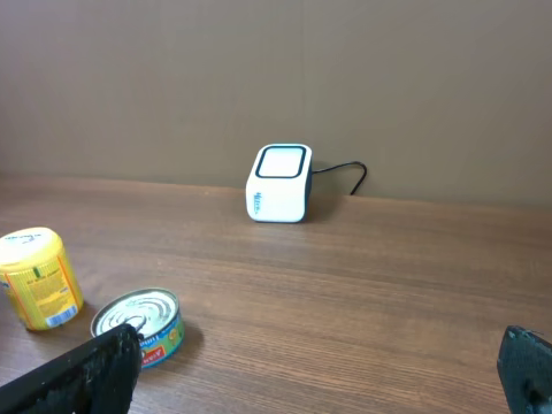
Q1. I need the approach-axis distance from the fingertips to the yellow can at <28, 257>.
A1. Roughly 21.3 centimetres.

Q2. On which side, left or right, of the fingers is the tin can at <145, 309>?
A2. Going by the photo, left.

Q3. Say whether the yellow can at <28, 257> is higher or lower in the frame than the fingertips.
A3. The yellow can at <28, 257> is higher in the frame.

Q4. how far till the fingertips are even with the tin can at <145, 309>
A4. 19.7 centimetres more.

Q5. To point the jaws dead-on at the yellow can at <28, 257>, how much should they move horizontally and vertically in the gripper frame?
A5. Move the gripper 26.7 centimetres left and 11.1 centimetres down.

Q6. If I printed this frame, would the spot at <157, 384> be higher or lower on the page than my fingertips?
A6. The spot at <157, 384> is lower in the frame.

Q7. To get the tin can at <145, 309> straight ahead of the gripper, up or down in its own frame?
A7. To aim directly at the tin can at <145, 309>, the end effector must shift, in its own frame, down.

